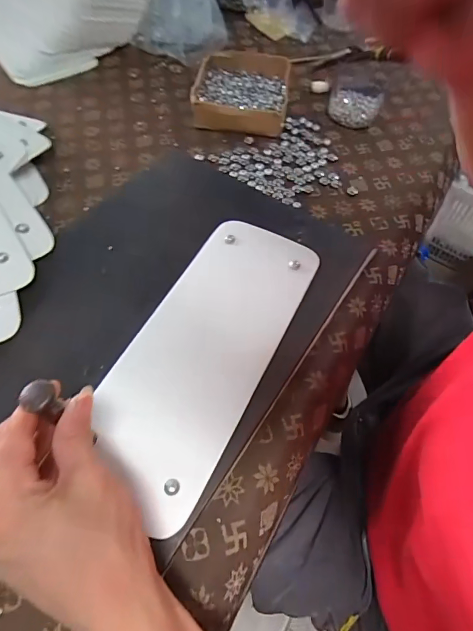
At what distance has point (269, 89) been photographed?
0.57 metres

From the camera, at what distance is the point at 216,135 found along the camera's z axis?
535 millimetres

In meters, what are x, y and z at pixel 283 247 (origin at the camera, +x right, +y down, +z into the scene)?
(0.051, -0.074, 0.431)

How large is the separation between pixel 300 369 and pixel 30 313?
10.20 inches

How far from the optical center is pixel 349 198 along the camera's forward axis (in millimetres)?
482

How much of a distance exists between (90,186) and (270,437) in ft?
1.18

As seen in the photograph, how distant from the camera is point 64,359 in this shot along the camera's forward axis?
1.237ft

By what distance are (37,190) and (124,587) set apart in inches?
16.32

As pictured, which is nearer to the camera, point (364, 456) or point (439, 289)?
point (364, 456)

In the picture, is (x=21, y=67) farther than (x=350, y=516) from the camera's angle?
Yes

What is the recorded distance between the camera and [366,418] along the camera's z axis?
489mm

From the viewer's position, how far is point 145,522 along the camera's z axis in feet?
1.01

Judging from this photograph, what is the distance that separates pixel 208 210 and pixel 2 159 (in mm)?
235

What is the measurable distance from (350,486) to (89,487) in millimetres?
302

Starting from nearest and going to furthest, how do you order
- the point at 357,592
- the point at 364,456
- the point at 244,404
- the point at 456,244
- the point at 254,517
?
the point at 254,517
the point at 244,404
the point at 357,592
the point at 364,456
the point at 456,244

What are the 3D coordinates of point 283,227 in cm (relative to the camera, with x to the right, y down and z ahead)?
(5.4, -10.0, 44.8)

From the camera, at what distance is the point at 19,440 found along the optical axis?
247 mm

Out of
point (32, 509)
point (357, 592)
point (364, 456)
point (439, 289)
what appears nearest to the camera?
point (32, 509)

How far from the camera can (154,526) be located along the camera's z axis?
1.011 feet

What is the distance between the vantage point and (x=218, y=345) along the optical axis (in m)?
0.39

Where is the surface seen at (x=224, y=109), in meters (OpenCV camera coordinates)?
(-0.015, -0.272, 0.519)

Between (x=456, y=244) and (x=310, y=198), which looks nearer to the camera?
(x=310, y=198)

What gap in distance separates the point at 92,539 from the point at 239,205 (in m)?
0.35
